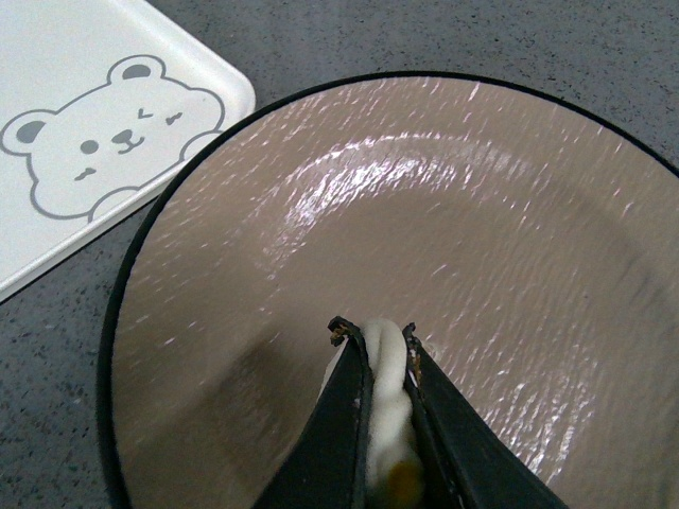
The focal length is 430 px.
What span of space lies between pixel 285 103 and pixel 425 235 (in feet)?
0.256

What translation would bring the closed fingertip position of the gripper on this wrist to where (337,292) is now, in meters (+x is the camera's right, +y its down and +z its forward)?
(-0.009, -0.010, 0.058)

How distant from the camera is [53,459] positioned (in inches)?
6.01

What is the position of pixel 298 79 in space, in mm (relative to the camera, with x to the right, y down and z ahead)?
(-25, -111, 256)

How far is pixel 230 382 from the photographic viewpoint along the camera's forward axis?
139 mm

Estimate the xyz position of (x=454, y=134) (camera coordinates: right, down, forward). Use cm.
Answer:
(4.9, -5.4, 17.9)

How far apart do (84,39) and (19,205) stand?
0.133 m

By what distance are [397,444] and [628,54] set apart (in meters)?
0.313

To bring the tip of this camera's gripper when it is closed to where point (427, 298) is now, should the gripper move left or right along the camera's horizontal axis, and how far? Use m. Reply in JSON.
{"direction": "right", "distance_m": 0.024}

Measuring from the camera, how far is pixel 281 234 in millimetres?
164

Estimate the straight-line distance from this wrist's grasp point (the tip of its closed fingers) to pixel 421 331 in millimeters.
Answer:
56

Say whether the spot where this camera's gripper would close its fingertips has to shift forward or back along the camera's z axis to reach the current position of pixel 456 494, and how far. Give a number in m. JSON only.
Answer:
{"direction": "back", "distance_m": 0.043}

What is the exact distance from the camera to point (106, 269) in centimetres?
19.2

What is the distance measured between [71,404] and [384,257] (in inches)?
5.27

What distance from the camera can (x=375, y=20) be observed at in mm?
285

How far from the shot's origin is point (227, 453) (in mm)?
125

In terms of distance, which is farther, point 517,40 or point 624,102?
point 517,40

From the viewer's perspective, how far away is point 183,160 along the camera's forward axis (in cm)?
22.2

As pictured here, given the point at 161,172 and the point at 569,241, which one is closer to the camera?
the point at 569,241

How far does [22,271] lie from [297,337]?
12.6cm

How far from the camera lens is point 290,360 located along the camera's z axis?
0.485ft

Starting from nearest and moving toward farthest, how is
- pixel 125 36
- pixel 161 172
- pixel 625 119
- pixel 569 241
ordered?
pixel 569 241, pixel 161 172, pixel 625 119, pixel 125 36

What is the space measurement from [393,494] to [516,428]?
84 millimetres

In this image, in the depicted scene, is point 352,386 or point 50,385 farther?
point 50,385

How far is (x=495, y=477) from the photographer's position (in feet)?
0.197

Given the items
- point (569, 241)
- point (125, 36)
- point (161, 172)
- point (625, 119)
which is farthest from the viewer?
point (125, 36)

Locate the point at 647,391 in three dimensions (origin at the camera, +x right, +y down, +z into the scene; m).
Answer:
(0.101, 0.043, 0.137)
